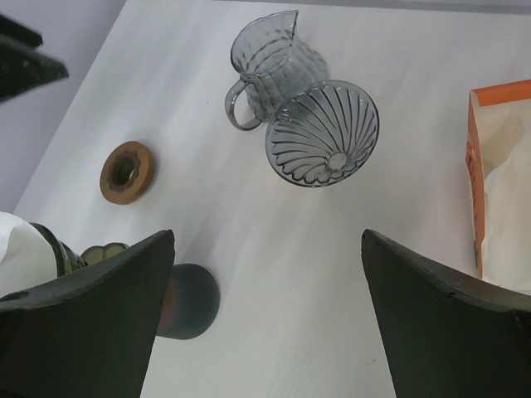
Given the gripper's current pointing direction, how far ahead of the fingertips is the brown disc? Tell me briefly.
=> About 28cm, forward only.
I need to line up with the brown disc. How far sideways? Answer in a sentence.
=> It comes to 22cm to the left.
